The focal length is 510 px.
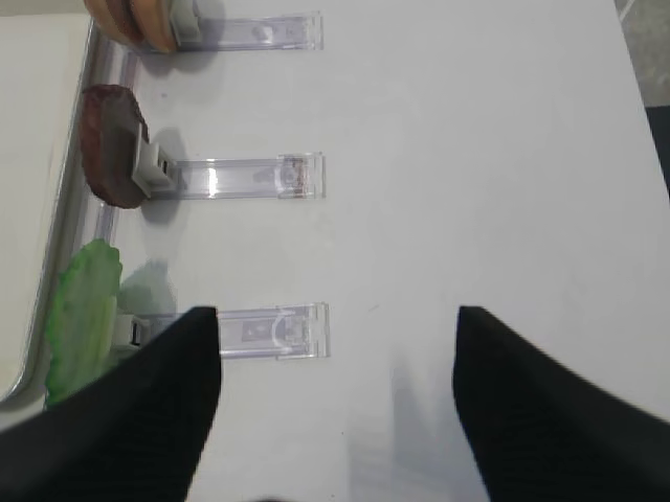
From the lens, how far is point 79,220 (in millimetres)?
405

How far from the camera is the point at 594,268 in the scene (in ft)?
1.26

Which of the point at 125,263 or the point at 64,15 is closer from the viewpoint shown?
the point at 125,263

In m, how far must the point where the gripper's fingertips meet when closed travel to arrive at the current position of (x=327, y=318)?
0.25

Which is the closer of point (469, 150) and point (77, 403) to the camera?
point (77, 403)

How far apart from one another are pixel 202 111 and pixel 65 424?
40.0cm

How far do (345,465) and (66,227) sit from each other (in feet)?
0.90

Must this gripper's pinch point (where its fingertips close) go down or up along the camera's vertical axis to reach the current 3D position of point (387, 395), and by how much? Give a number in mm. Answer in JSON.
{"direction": "down", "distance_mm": 86}

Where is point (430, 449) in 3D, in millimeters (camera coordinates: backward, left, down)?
(-339, -61, 142)

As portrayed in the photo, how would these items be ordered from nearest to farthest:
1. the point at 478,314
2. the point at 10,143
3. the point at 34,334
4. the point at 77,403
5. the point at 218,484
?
1. the point at 77,403
2. the point at 478,314
3. the point at 218,484
4. the point at 34,334
5. the point at 10,143

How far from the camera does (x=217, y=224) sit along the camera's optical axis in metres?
0.40

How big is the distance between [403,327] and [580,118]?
234 mm

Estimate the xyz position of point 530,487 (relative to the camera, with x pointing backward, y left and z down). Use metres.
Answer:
(-0.080, -0.030, 0.039)

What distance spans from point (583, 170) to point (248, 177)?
270 millimetres

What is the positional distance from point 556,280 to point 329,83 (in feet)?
0.81

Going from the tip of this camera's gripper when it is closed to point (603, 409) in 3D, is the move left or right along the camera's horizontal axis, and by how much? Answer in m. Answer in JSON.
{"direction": "right", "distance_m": 0.039}

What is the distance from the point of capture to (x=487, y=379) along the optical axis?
9.9cm

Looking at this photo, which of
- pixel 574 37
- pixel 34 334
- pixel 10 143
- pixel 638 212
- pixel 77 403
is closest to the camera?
pixel 77 403

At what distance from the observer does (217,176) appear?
416 millimetres

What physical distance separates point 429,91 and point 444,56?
0.129 feet

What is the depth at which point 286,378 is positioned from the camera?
357 mm

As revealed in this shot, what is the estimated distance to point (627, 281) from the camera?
379mm

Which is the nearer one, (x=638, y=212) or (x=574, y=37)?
(x=638, y=212)

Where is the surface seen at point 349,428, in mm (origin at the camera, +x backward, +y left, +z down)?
(-344, -7, 130)

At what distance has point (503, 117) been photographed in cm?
43.2

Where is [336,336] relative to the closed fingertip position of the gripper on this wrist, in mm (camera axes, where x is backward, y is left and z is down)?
(-245, 1, 48)

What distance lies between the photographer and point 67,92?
44.8 centimetres
